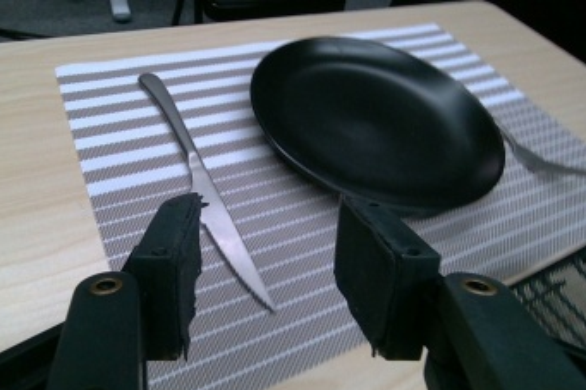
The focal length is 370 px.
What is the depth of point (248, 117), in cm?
31.8
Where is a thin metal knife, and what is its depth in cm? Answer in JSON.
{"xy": [217, 220], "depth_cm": 25.1}
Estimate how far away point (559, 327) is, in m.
0.239
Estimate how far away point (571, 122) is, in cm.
37.8
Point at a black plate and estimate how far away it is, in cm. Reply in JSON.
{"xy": [378, 126], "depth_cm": 32.3}
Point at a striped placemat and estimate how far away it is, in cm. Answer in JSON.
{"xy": [500, 236], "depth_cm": 27.8}
